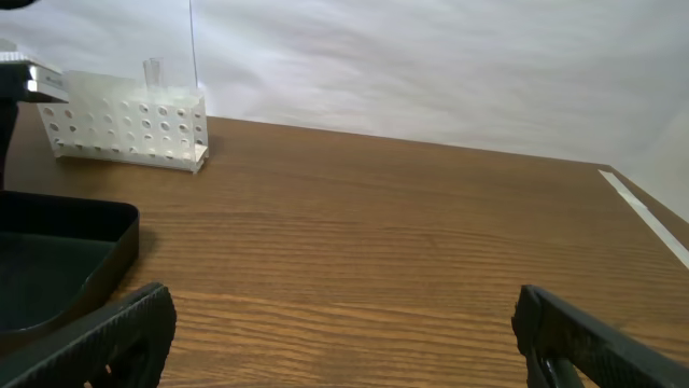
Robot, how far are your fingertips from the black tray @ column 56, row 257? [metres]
0.327 m
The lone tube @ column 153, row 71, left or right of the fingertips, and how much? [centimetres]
left by 23.6 cm
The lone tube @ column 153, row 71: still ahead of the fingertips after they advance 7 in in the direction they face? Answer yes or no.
yes
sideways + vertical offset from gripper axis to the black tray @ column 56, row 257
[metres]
left by 0.255 m and down by 0.118 m
